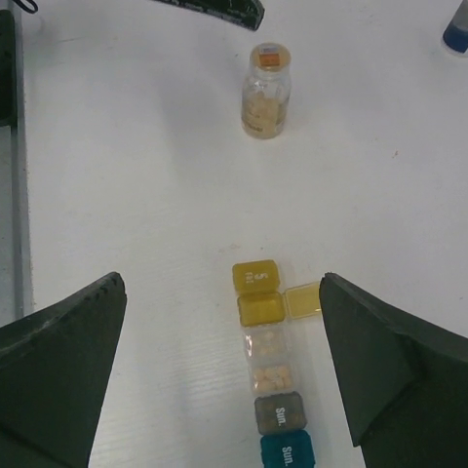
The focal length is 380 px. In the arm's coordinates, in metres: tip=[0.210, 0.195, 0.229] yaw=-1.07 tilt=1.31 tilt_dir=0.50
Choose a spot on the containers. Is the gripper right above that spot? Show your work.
Containers: at (270, 361)
Spot straight below the gripper: (225, 353)
Offset right in the image ≈ 0.039 m
Offset up in the image ≈ -0.008 m
Image right, in the arm's axes = (cos(yaw), sin(yaw)) = (cos(-1.07), sin(-1.07)) = (0.480, -0.877)
Image up, in the arm's axes = (-sin(yaw), cos(yaw)) = (0.877, 0.480)
Move = offset right × image right + offset up × image up = 0.039 × (0.480, -0.877) + (-0.008) × (0.877, 0.480) = (0.012, -0.038) m
Goal = tip + move = (0.210, 0.195) + (0.012, -0.038) = (0.222, 0.157) m
Distance to move = √(0.012² + (-0.038)²) = 0.040 m
Lined up (within 0.02 m)? 0.040 ≥ 0.02, so no
